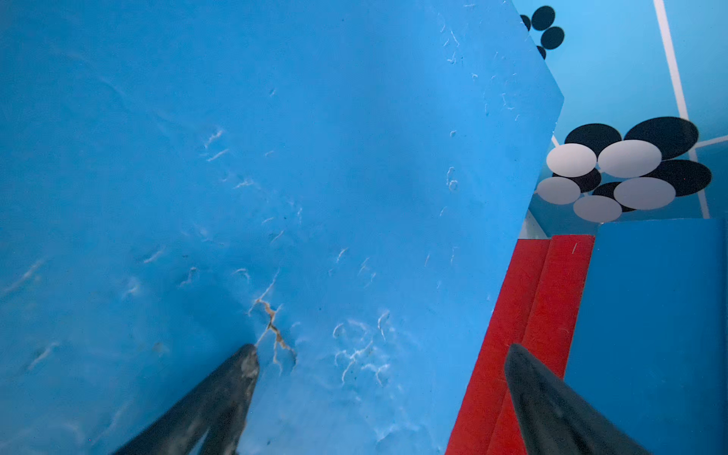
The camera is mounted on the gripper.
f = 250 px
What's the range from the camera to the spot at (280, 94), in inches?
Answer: 4.4 inches.
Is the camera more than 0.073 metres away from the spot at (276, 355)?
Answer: Yes.
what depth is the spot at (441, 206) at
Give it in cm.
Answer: 15.4 centimetres.
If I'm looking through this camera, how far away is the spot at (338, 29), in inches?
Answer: 5.2 inches.
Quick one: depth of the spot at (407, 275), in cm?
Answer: 13.7 centimetres.
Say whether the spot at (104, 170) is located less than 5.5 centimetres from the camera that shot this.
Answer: No.
